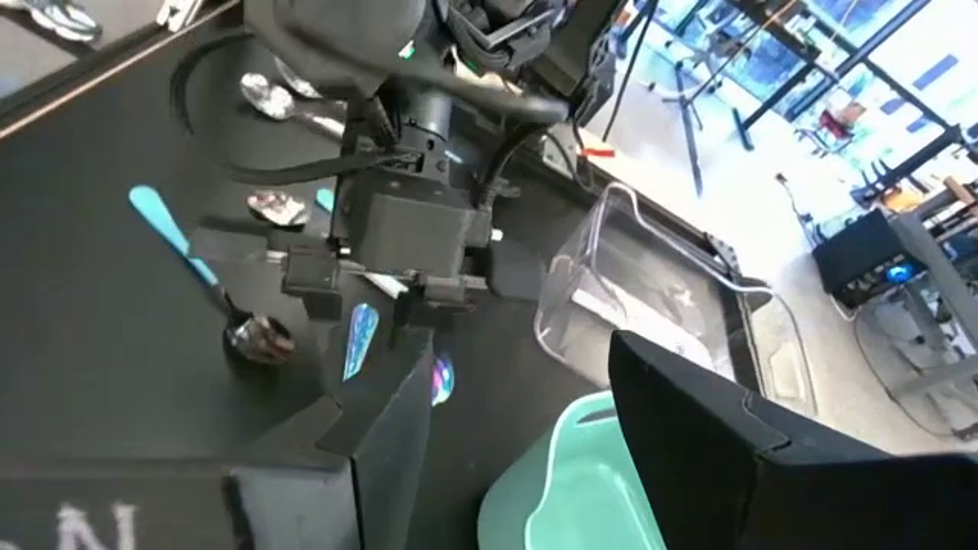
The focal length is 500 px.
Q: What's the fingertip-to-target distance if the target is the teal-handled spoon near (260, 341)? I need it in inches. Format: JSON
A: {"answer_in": 10.7}
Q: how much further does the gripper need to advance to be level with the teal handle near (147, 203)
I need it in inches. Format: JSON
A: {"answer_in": 9.9}
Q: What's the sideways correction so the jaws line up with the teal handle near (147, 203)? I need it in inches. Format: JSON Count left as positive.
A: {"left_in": 10.0}
